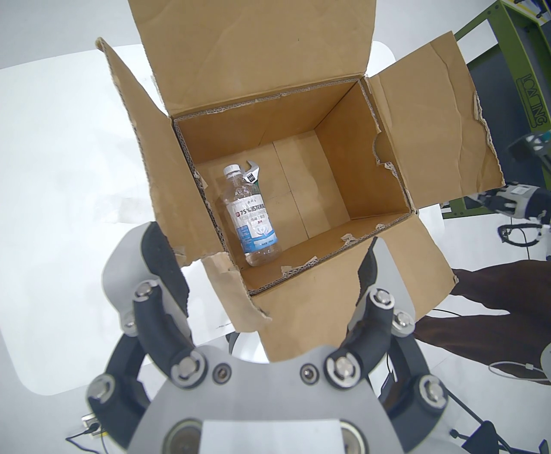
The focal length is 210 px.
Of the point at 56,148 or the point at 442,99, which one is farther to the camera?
the point at 56,148

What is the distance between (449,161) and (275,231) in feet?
0.975

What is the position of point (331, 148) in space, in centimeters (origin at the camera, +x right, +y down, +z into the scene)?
(13.7, -17.4, 44.0)

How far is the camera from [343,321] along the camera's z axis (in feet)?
0.810

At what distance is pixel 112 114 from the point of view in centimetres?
35.8

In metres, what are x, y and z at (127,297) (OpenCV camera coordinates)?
(-0.056, 0.027, 0.079)

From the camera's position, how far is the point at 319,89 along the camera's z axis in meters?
0.298

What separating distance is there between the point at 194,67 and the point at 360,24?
0.759 ft

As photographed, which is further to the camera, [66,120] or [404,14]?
[404,14]

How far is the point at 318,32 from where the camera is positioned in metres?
0.240

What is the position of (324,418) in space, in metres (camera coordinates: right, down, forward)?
(0.014, 0.047, 0.048)

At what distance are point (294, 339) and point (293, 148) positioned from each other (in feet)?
1.220

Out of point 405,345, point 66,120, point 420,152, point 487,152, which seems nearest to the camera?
point 405,345

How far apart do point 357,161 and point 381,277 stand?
1.154 ft

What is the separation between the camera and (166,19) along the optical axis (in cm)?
17.8

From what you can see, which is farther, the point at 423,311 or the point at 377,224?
the point at 377,224

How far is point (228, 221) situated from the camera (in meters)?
0.399

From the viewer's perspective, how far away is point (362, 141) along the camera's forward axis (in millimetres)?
361

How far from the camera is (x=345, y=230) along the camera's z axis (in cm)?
38.5

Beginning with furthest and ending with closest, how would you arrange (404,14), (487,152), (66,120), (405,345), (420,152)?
(404,14), (66,120), (420,152), (487,152), (405,345)

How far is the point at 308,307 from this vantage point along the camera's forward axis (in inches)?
9.80

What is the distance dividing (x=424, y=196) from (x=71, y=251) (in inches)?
22.86

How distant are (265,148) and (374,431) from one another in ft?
1.459
